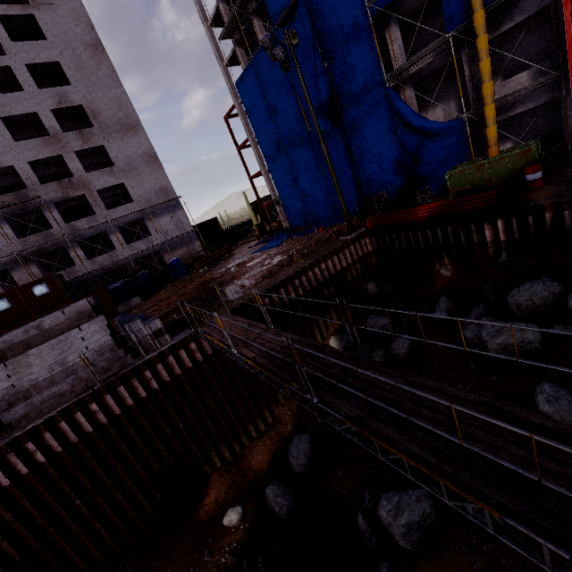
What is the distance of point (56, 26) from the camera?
91.0 feet

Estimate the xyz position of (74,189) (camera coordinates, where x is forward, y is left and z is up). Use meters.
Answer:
(28.97, 21.41, 9.73)

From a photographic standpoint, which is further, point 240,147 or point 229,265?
point 240,147

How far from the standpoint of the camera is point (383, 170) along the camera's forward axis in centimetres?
2117

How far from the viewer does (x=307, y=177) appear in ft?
90.9

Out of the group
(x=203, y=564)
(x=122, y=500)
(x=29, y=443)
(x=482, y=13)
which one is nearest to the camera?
(x=29, y=443)

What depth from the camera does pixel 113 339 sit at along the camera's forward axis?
38.5 feet

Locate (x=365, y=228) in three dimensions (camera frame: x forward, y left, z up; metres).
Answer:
(18.14, -5.02, 3.66)

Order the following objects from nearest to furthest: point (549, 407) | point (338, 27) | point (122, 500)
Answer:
1. point (549, 407)
2. point (122, 500)
3. point (338, 27)

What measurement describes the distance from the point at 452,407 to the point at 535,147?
15.3 m

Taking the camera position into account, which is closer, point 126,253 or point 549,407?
point 549,407

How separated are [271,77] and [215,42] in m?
12.8

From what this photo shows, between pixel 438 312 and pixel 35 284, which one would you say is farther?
pixel 35 284

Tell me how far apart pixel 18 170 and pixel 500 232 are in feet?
124

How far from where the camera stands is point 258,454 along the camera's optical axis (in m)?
13.3

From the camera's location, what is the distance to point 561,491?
2266mm

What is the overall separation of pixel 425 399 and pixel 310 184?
2613cm

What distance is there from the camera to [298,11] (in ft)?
66.8

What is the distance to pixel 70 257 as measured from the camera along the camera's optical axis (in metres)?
35.4

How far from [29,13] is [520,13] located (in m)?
39.5

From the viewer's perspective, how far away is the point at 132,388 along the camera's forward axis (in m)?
11.2

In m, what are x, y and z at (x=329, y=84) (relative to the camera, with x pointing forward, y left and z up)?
(20.89, -3.17, 14.72)

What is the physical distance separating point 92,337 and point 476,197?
16.5 m
